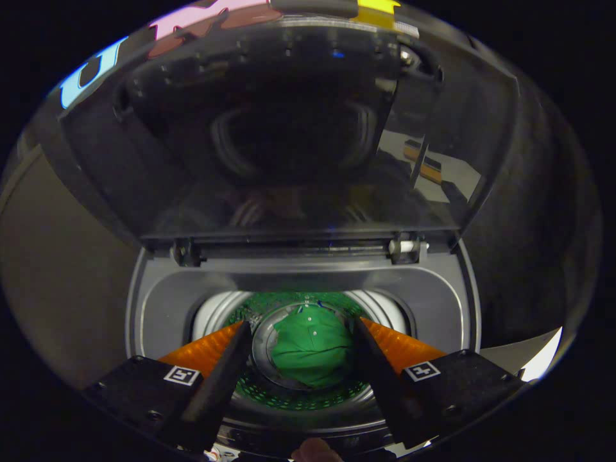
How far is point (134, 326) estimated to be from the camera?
0.438ft

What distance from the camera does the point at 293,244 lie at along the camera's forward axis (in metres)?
0.181

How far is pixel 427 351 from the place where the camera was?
3.36 inches

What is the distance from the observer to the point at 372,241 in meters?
0.179

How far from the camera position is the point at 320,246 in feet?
0.596

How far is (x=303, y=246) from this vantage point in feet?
0.596
